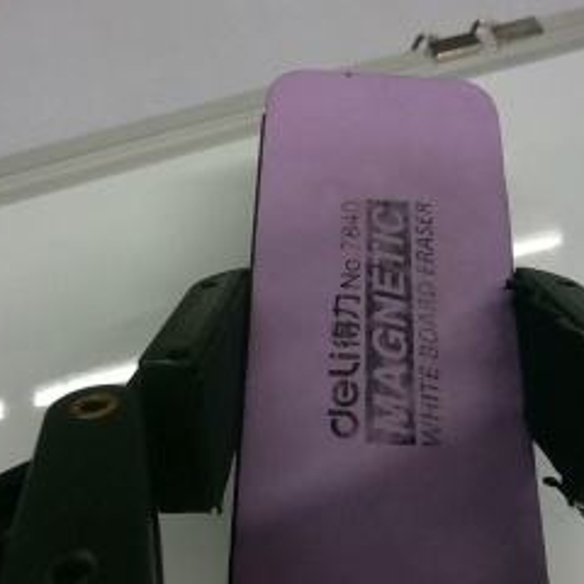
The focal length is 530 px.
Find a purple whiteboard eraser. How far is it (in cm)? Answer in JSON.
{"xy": [385, 465], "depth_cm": 8.1}
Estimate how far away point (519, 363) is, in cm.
8.8
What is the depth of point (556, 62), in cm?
19.1
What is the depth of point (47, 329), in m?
0.15
